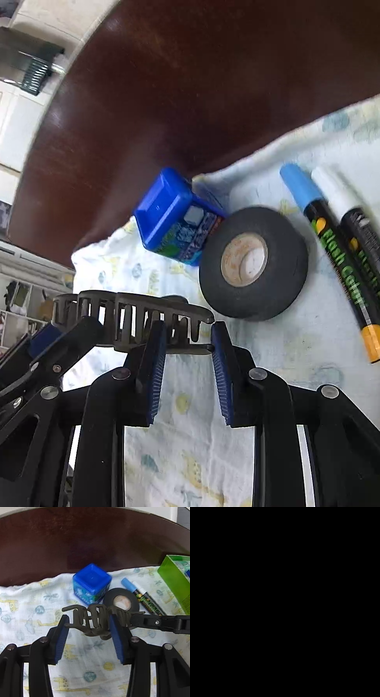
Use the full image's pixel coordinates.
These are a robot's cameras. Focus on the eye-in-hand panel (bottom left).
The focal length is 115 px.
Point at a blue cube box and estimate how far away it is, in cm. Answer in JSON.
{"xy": [91, 583], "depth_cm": 18.8}
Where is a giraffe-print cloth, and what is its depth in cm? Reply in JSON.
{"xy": [12, 608], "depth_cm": 19.4}
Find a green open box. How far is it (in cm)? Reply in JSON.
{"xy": [181, 583], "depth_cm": 23.7}
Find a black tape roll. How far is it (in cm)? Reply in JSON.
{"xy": [121, 600], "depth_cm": 21.8}
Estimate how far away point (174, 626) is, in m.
0.087
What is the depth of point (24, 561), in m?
0.177
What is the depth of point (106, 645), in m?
0.176
